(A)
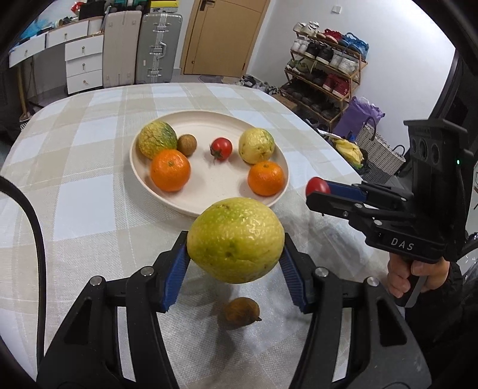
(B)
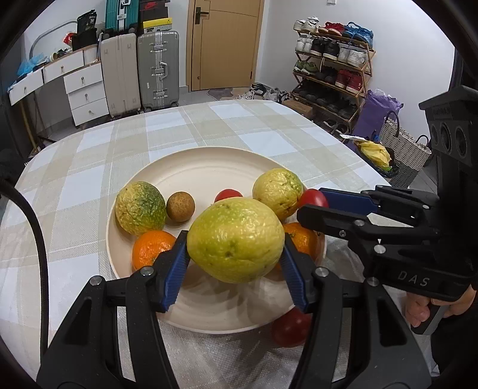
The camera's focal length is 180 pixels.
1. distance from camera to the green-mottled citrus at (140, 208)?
15.5 centimetres
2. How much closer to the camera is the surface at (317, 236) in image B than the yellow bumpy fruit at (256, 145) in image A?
11.1 centimetres
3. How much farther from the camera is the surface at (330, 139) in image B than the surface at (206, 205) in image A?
19.1 centimetres
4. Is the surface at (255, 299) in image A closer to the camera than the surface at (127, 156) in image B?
yes
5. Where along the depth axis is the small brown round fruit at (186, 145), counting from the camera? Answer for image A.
25.9 centimetres
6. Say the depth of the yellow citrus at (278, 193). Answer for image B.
18.5 centimetres
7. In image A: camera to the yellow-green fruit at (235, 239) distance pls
8.9 centimetres
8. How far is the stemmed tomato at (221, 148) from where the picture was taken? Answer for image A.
27.5 centimetres
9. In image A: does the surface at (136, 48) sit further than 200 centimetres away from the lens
no
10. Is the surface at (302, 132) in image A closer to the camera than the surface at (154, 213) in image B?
no
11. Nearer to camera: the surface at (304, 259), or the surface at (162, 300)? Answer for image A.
the surface at (162, 300)
